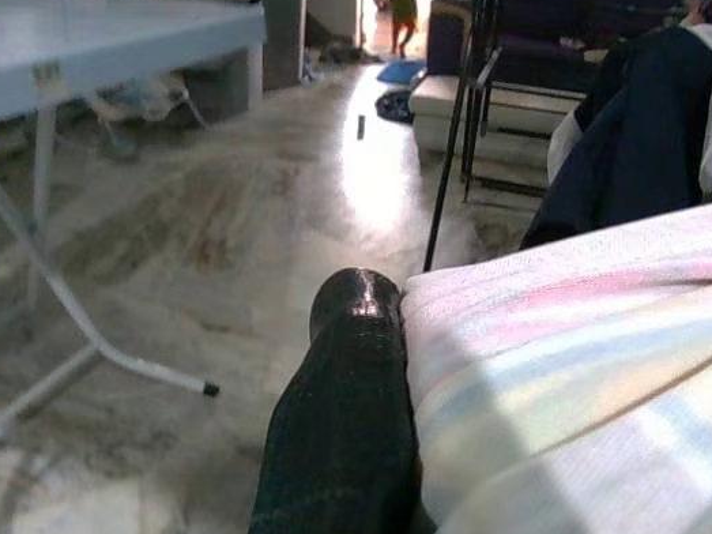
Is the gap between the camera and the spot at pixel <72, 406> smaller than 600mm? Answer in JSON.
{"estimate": false}
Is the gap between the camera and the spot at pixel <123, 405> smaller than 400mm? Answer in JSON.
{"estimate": false}
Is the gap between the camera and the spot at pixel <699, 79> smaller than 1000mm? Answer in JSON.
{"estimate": true}
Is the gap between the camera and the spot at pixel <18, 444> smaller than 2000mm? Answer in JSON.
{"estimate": true}
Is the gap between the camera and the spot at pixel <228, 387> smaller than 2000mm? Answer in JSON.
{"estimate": true}
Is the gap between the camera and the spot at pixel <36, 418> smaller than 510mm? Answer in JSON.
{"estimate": false}
